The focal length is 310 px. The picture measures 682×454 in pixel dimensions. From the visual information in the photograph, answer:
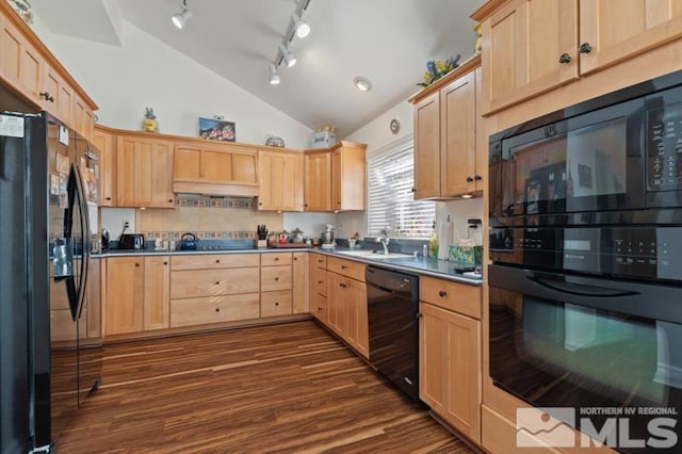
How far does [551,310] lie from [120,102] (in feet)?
15.3

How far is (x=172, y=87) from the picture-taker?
4000 millimetres

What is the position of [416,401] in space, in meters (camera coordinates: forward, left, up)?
(2.08, -0.50, -1.15)

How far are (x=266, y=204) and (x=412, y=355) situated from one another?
9.32ft

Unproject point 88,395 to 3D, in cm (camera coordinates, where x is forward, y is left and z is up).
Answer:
(221, 177, -119)

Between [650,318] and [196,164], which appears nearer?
[650,318]

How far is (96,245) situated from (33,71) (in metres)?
1.19

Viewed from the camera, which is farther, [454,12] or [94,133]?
[94,133]

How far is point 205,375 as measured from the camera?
254cm

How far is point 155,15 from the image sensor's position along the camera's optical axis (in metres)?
3.47

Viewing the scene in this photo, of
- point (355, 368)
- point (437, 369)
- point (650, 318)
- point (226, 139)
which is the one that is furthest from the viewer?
point (226, 139)

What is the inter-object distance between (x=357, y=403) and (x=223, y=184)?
2.88 m

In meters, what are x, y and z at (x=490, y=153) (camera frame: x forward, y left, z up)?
(1.58, -0.75, 0.37)

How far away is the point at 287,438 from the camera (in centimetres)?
177

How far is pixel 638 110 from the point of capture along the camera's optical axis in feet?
3.30

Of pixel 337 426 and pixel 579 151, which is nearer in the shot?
pixel 579 151

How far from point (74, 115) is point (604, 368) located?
12.6ft

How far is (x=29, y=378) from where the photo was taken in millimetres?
1539

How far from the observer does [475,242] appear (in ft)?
7.45

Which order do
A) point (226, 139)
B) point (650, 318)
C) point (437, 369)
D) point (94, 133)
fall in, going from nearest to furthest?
point (650, 318) < point (437, 369) < point (94, 133) < point (226, 139)

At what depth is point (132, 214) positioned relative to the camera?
3807 mm

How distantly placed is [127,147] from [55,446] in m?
2.94

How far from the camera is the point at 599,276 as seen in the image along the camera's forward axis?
1.09m
